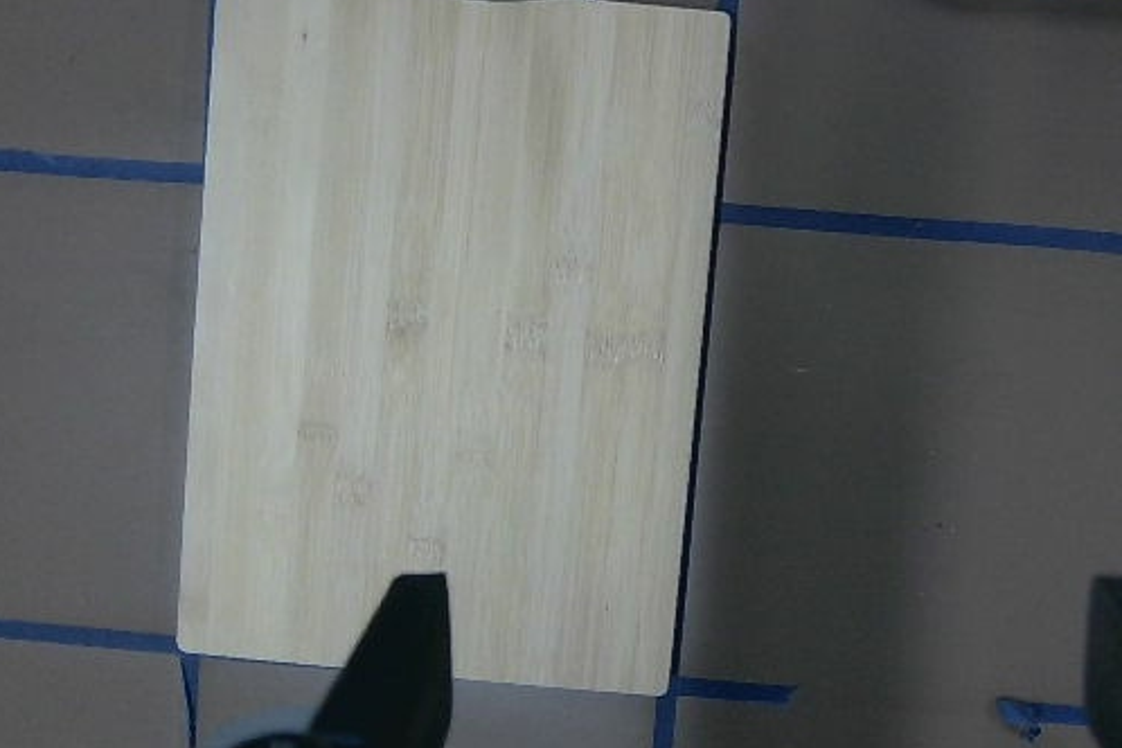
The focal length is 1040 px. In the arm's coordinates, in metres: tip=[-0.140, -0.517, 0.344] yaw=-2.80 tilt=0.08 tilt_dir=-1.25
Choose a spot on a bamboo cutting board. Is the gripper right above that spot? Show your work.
Bamboo cutting board: pixel (458, 203)
Spot straight below the gripper: (708, 331)
Error right in the image: about -0.118 m
Error up in the image: about 0.065 m
Image right, in the arm's axes = (cos(yaw), sin(yaw)) = (cos(-2.80), sin(-2.80)) = (-0.942, -0.335)
Image up, in the arm's axes = (-sin(yaw), cos(yaw)) = (0.335, -0.942)
Move = error right * image right + error up * image up = -0.118 * (-0.942, -0.335) + 0.065 * (0.335, -0.942) = (0.133, -0.022) m
New position = tip + move = (-0.140, -0.517) + (0.133, -0.022) = (-0.007, -0.539) m
Distance to move = sqrt(0.133^2 + (-0.022)^2) = 0.135 m
Lined up (within 0.02 m)? 0.135 >= 0.02, so no
